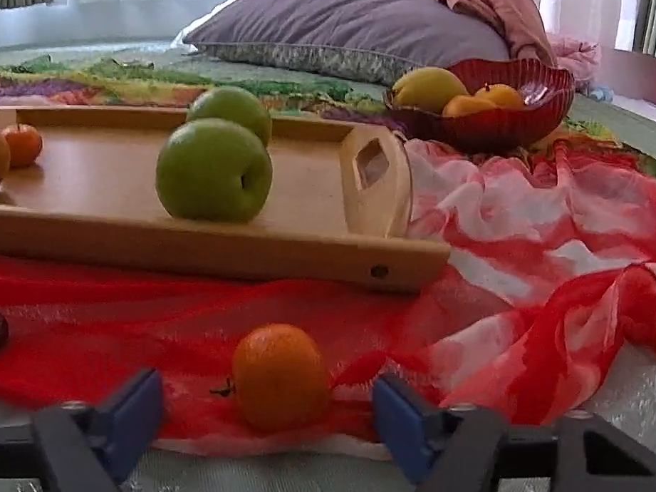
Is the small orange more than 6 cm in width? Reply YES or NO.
NO
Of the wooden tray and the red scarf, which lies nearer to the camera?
wooden tray
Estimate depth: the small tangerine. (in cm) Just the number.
34.0
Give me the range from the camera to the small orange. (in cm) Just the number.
14.7
